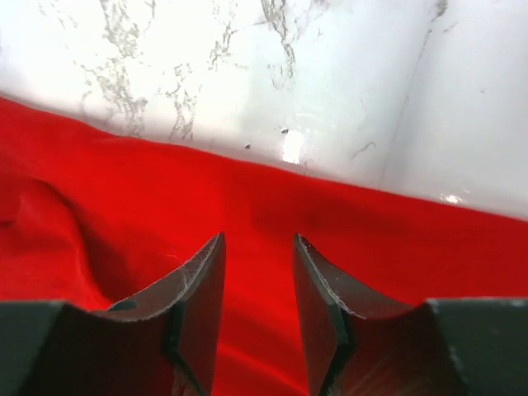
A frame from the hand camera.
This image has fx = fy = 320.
How far laterally do the gripper fingers have to travel to be aligned with the red fabric at column 103, row 210? -> left by 0.104 m
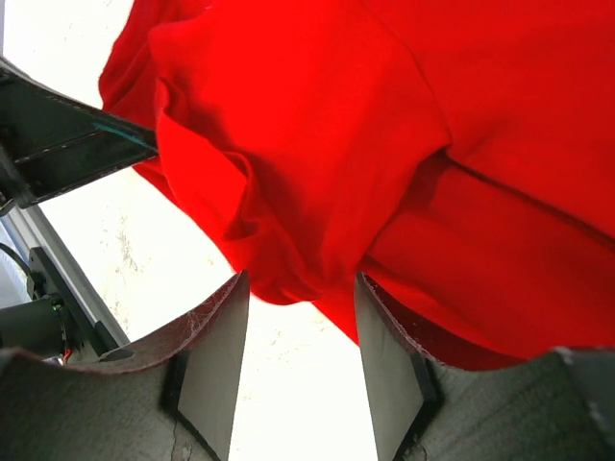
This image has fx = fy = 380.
How far laterally do the gripper fingers have to travel to be aligned with the red cloth at column 421, row 144? -> right by 0.047 m
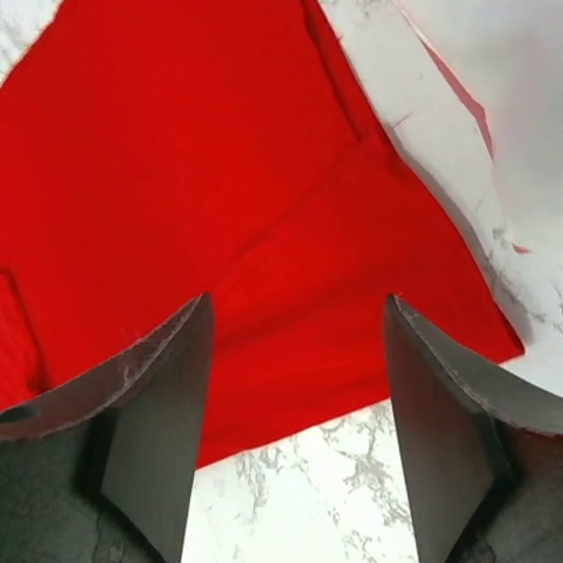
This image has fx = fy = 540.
How far laterally do the gripper fingers have to travel to be aligned with the red cloth at column 182, row 145? -> left by 0.075 m
